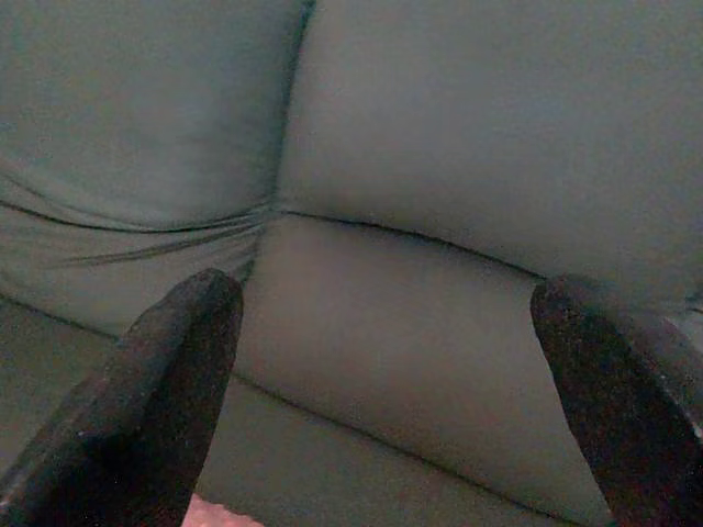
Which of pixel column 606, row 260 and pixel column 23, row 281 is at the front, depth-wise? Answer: That would be pixel column 606, row 260.
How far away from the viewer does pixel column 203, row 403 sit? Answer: Depth: 7.8 centimetres.
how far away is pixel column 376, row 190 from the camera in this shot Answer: About 52.9 centimetres from the camera.
